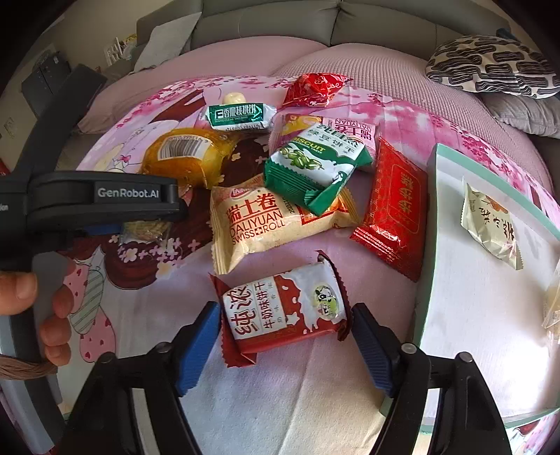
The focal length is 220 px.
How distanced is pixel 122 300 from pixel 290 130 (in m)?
0.21

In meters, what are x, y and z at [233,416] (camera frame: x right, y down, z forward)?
(-0.032, 0.107, 0.102)

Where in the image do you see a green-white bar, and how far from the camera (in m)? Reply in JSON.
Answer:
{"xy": [237, 116], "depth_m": 0.171}

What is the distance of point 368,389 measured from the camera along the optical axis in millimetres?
104

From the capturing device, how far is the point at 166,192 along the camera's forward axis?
0.11 meters

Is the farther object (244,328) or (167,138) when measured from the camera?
(167,138)

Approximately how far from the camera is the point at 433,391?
93mm

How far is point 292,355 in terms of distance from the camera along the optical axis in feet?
0.39

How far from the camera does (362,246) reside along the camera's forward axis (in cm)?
14.6

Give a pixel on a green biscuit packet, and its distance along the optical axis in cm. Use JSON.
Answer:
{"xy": [315, 168], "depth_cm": 11.1}

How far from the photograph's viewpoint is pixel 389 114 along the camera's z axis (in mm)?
218

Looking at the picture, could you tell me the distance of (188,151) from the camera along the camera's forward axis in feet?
0.49

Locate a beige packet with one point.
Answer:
(490, 224)

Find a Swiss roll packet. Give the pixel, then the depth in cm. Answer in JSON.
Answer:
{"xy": [258, 221], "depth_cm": 12.6}

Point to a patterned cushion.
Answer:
[490,67]

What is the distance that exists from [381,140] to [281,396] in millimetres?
219

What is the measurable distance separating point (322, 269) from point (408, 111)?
0.27m

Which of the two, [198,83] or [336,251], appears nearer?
[336,251]

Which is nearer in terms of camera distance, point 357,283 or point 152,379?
point 152,379

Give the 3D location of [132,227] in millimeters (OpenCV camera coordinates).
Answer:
(-132, -17, 154)

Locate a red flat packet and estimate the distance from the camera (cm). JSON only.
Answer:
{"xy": [395, 210], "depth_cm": 13.6}

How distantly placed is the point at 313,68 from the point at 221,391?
514mm

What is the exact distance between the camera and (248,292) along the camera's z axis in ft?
0.39
